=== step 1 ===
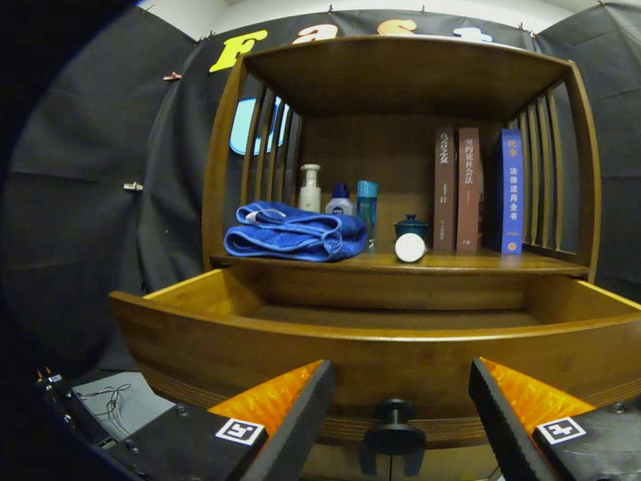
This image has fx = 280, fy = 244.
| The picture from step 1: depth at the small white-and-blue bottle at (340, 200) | 580 mm |
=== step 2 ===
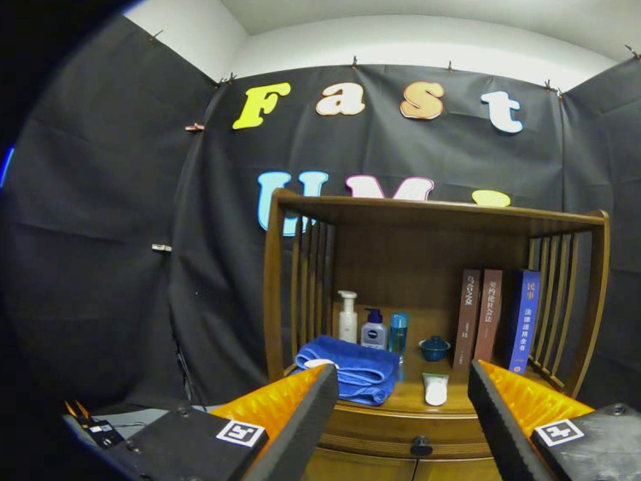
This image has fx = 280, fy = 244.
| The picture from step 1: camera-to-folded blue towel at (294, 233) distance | 364 mm |
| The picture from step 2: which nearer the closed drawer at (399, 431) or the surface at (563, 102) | the closed drawer at (399, 431) |
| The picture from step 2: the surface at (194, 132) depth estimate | 1393 mm |
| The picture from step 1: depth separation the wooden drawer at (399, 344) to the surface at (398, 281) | 316 mm |
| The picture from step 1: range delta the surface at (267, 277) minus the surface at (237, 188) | -600 mm |
